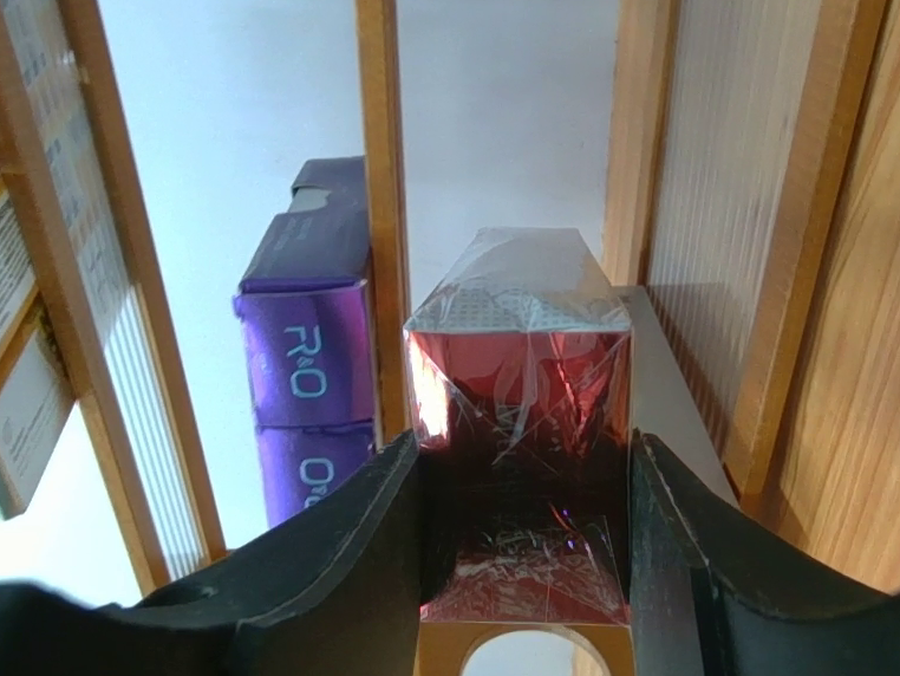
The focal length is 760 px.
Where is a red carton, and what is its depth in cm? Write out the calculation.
Position in the image: (499, 511)
Edge pixels: (415, 426), (628, 426)
Size in the image = 628 - 415 = 213 px
True size: about 3.6 cm
Distance = focal length * true size / size in the image = 760 * 3.6 / 213 = 12.8 cm
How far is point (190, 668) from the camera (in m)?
0.049
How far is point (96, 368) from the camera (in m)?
0.329
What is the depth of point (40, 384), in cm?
29.5
